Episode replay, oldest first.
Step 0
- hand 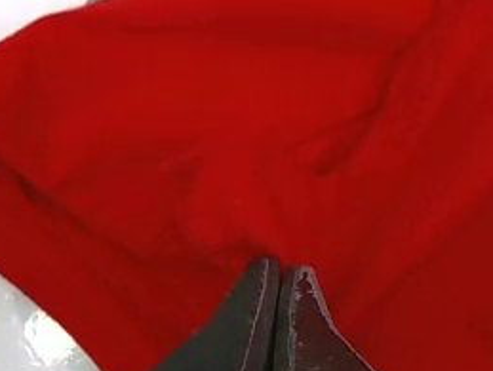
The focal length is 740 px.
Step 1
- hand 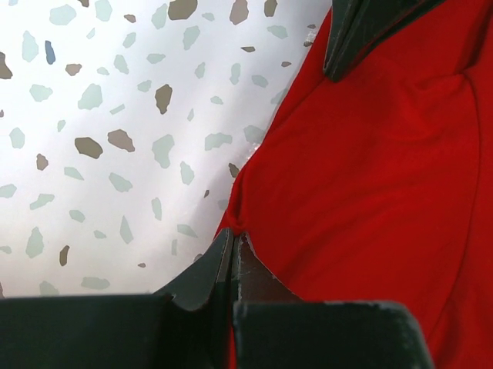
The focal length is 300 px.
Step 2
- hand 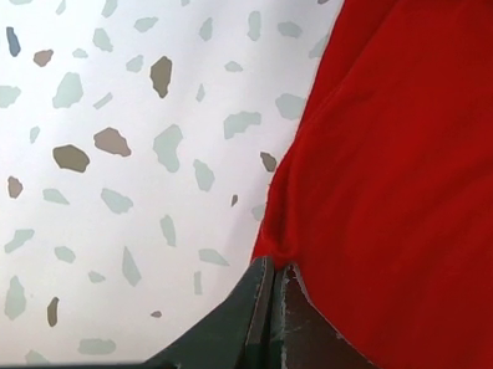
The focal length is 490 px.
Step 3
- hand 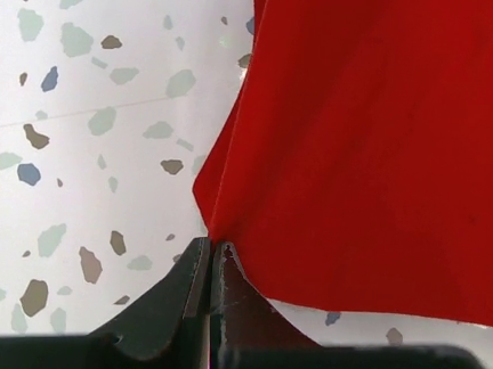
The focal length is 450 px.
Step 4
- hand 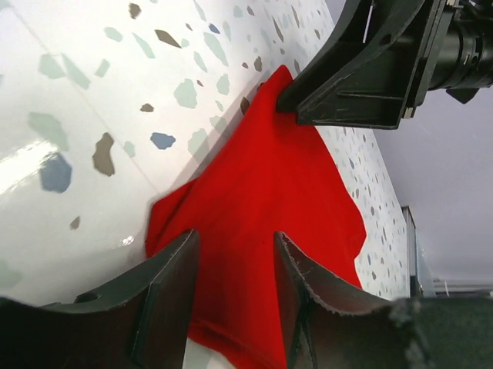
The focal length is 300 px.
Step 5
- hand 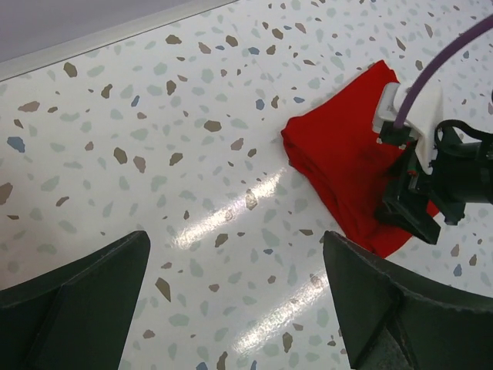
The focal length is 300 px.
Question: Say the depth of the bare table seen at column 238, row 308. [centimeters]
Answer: 32.9

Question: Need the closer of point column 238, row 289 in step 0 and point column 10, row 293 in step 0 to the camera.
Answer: point column 238, row 289 in step 0

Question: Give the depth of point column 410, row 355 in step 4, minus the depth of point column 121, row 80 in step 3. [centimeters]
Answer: -22.2

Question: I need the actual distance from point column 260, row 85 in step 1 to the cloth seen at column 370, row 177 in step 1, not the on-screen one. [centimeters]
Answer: 9.1

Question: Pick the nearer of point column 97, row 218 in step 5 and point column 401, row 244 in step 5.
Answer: point column 97, row 218 in step 5

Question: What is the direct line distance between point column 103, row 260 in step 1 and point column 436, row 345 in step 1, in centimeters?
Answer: 21.8

